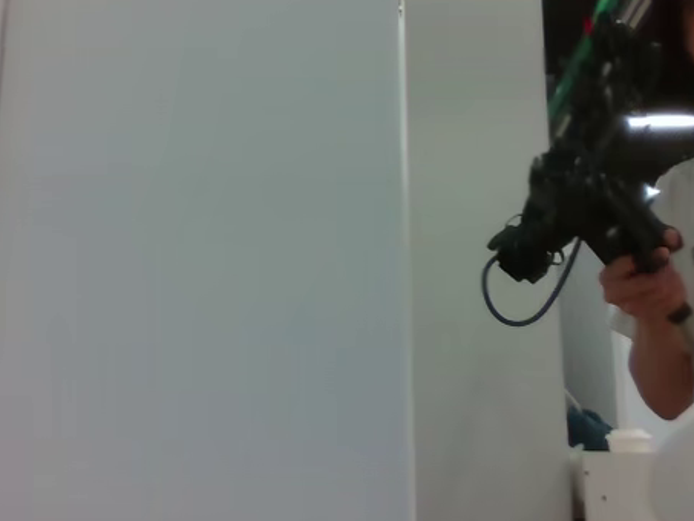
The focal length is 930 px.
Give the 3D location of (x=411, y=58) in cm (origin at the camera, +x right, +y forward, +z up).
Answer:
(14.4, 208.4, 45.3)

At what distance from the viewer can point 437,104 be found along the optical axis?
6.765 ft

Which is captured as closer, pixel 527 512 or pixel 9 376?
pixel 9 376

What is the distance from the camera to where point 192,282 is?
33.20 inches

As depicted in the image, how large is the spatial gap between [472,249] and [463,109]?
0.314 metres

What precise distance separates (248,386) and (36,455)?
19.4 centimetres

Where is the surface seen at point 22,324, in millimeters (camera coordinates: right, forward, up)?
(-293, 842, -57)

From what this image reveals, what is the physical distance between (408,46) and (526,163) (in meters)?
0.373

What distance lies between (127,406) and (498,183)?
4.395ft

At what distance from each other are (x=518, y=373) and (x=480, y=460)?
19.4 cm

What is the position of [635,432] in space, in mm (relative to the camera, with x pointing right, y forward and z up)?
(581, 1937, -348)

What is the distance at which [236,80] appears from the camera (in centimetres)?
87.4

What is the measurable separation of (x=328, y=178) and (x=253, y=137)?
81mm

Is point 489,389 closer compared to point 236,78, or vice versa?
point 236,78

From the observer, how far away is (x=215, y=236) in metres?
0.850

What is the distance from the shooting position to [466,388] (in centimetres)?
194.2

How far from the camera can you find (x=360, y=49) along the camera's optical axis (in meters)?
0.878

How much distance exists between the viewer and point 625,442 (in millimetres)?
1921

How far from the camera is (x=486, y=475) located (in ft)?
6.236

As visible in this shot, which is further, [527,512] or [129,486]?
[527,512]

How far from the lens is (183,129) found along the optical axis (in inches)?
34.16
